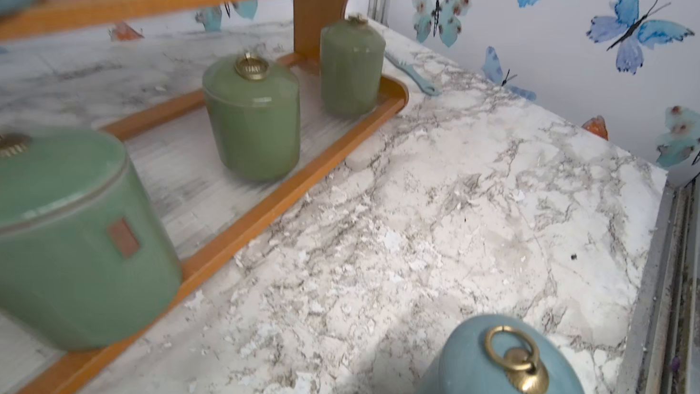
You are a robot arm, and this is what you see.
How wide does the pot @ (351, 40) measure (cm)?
About 7.2 centimeters
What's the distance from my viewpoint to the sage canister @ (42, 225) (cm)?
About 12.9 centimeters
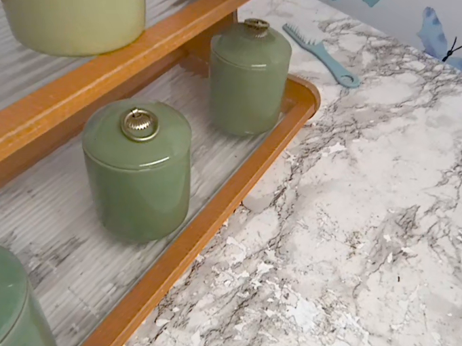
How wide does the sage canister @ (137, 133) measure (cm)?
About 6.9 centimeters
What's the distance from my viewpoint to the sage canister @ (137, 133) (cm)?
About 29.9 centimeters
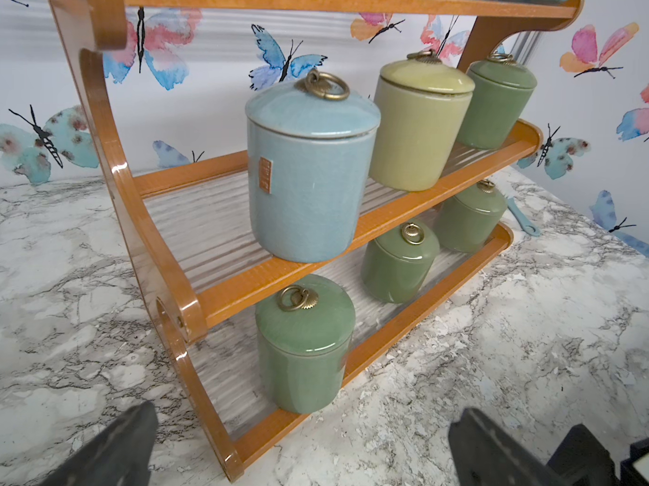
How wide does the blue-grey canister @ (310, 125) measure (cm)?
About 7.0 centimeters
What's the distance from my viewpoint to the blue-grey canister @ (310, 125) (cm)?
About 15.6 centimeters
